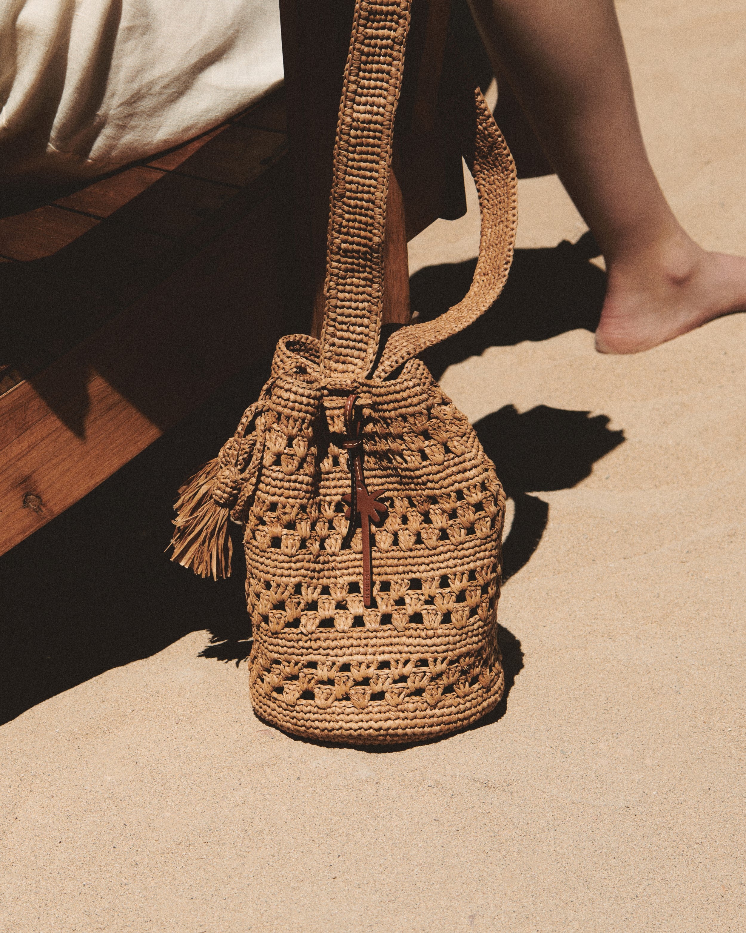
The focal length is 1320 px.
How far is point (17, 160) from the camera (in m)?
1.033
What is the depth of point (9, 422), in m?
0.917
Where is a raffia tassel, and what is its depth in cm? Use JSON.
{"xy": [202, 526], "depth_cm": 95.8}
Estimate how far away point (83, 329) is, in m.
0.928
